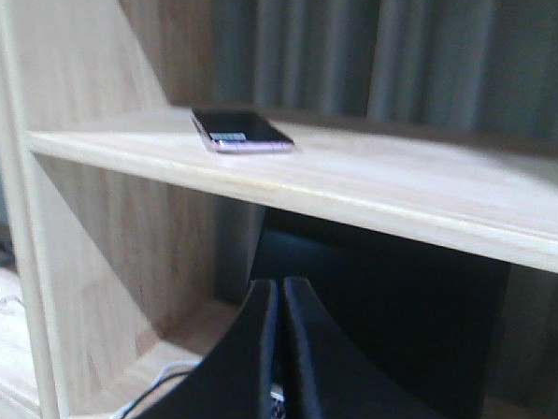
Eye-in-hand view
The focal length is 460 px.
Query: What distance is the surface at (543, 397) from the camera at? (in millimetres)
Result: 643
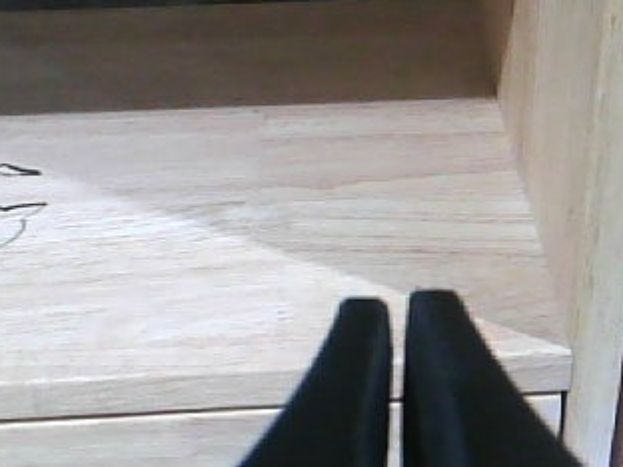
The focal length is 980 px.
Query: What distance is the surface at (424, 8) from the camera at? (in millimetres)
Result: 571
